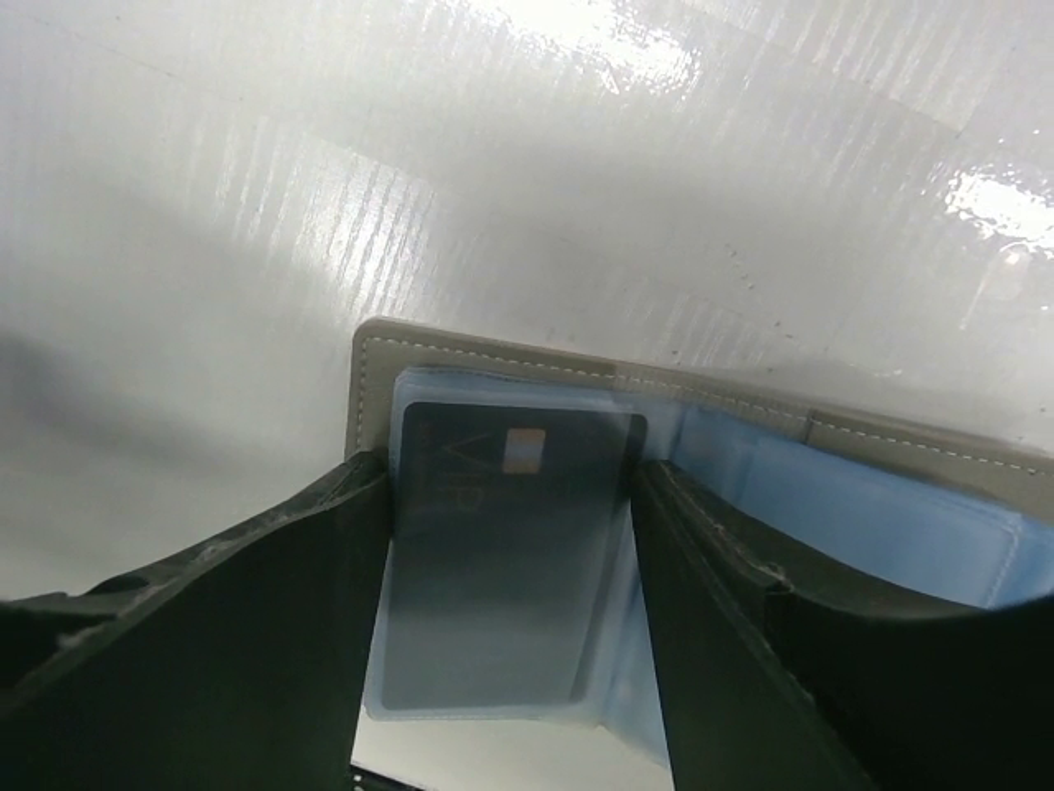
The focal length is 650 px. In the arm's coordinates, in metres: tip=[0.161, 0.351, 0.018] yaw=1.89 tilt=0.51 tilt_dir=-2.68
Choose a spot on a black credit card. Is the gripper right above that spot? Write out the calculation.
Black credit card: pixel (511, 498)
Going straight down, the gripper lands at: (511, 471)
Error right in the picture: about 0.000 m
Error up in the picture: about -0.005 m
Picture right, in the arm's axes = (cos(yaw), sin(yaw)) = (cos(1.89), sin(1.89)) = (-0.314, 0.949)
Picture up, in the arm's axes = (-sin(yaw), cos(yaw)) = (-0.949, -0.314)
Move = error right * picture right + error up * picture up = 0.000 * (-0.314, 0.949) + (-0.005) * (-0.949, -0.314) = (0.005, 0.002) m
Target = tip + move = (0.161, 0.351) + (0.005, 0.002) = (0.166, 0.353) m
Distance to move = sqrt(0.005^2 + 0.002^2) = 0.005 m
Lined up (within 0.02 m)? 0.005 < 0.02, so yes
